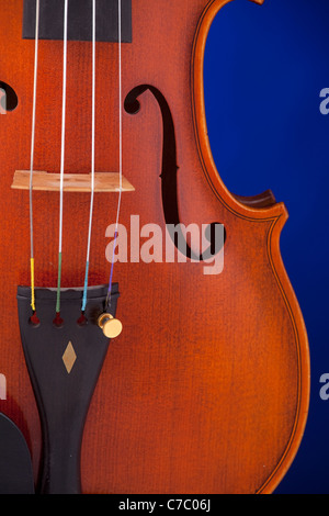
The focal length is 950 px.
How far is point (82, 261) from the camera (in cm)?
36.4
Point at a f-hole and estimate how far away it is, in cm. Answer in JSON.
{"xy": [172, 177], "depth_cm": 37.7}
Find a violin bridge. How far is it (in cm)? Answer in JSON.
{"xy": [70, 181], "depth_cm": 35.7}
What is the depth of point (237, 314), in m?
0.385
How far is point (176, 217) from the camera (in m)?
0.377
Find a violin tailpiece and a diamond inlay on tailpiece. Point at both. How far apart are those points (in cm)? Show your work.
Violin tailpiece: at (64, 376), depth ≈ 35.8 cm
Diamond inlay on tailpiece: at (69, 357), depth ≈ 35.8 cm
Gap across the image ≈ 0.7 cm
Depth gap = 35.8 - 35.8 = 0.0 cm
Straight-line distance = √(gap across the image² + depth gap²) = √(0.7² + 0.0²) = 0.7 cm
